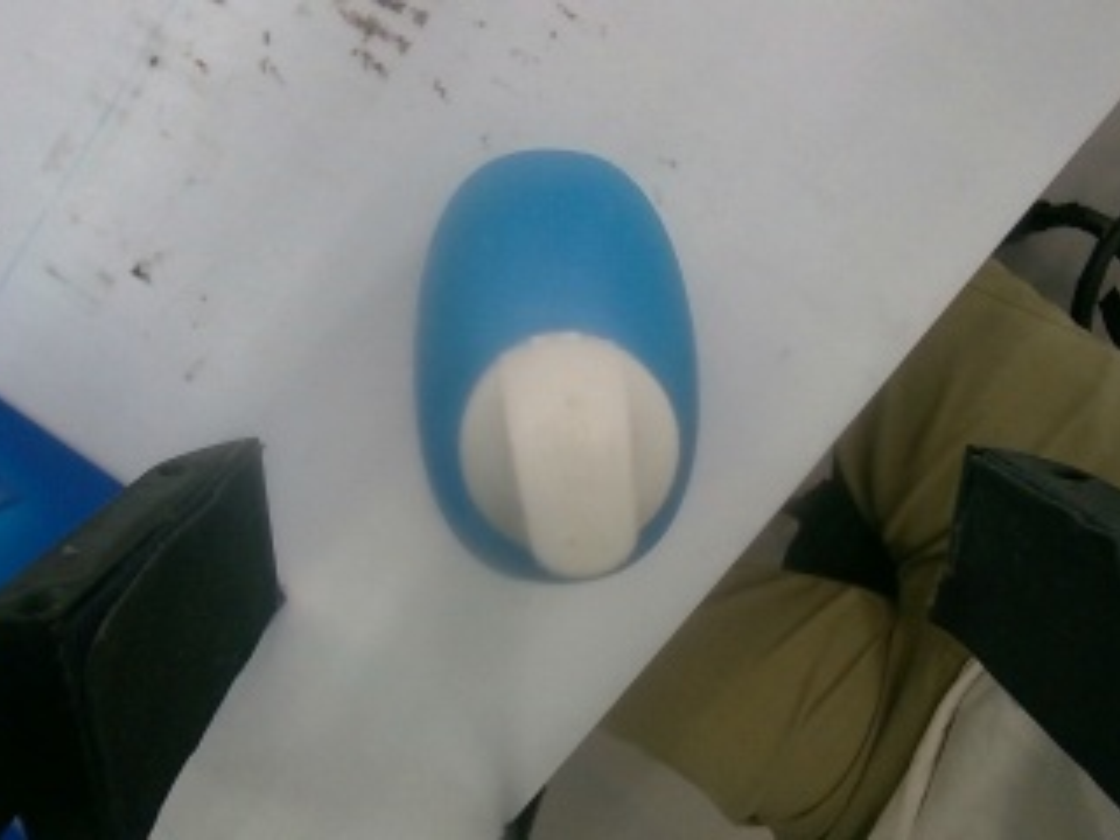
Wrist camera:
If the camera's axes are x right, y down, z forward, what are the coordinates of the blue bottle relative to the camera, in cm?

(0.5, -0.7, 10.8)

